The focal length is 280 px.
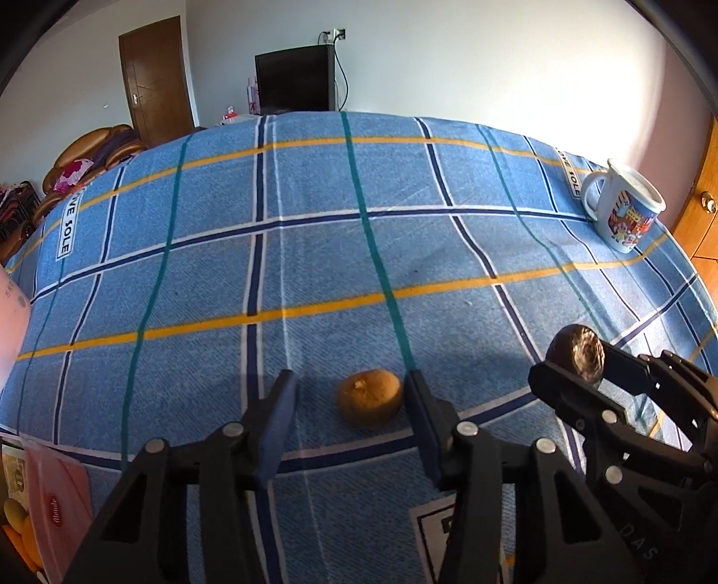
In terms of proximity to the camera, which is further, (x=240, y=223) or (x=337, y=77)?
(x=337, y=77)

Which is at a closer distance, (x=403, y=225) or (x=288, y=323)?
(x=288, y=323)

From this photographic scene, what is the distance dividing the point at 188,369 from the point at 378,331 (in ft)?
0.338

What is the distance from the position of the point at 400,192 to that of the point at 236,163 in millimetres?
142

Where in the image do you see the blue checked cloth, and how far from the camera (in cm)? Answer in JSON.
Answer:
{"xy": [313, 224], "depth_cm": 19.1}

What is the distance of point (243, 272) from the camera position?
6.55 inches

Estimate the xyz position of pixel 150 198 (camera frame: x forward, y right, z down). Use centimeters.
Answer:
(18.1, -17.8, -9.7)

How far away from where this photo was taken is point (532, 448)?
0.204ft

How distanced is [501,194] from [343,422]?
24.8 cm

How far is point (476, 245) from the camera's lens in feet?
0.619

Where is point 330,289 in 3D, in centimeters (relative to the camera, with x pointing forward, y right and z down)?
(15.8, -1.2, -1.0)

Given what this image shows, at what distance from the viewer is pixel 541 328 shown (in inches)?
5.71

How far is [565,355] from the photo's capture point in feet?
0.313

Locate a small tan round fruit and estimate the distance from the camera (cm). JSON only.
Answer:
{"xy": [369, 398], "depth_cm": 10.2}

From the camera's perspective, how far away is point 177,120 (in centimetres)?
261.1

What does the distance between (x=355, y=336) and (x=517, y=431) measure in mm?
98

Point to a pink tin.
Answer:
(49, 508)

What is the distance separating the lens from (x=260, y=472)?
63 mm

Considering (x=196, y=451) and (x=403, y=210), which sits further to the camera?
(x=403, y=210)

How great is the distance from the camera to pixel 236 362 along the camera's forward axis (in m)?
0.128
